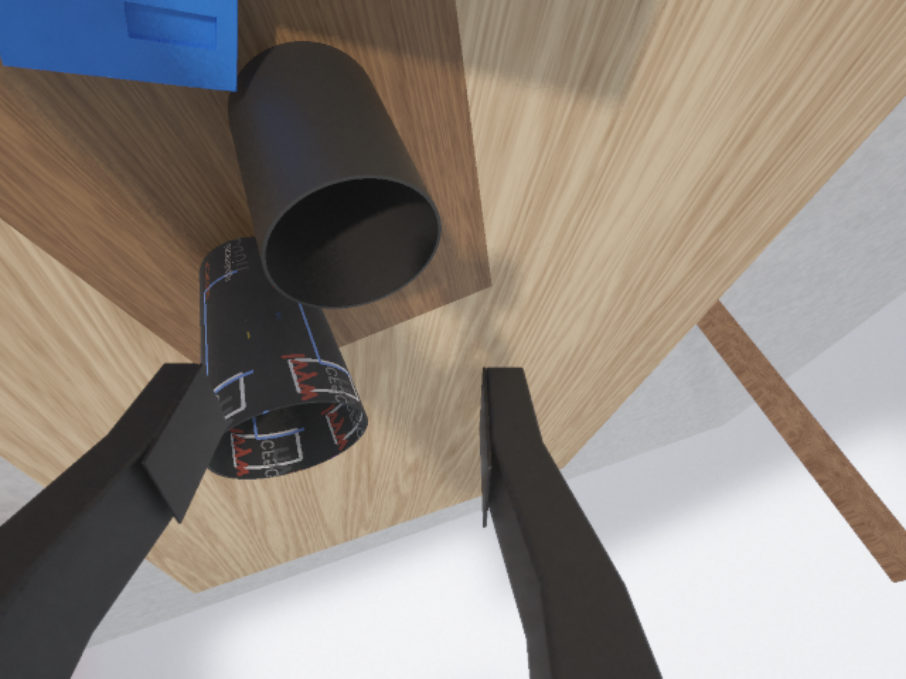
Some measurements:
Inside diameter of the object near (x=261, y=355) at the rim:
0.08 metres
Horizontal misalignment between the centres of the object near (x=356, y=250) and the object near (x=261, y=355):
0.11 metres
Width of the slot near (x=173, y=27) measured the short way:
0.01 metres
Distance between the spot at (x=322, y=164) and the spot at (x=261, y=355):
0.10 metres
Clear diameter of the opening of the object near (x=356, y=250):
0.07 metres
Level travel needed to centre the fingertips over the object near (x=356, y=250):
0.03 metres
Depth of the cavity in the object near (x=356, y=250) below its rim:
0.09 metres
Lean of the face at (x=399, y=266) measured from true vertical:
0 deg
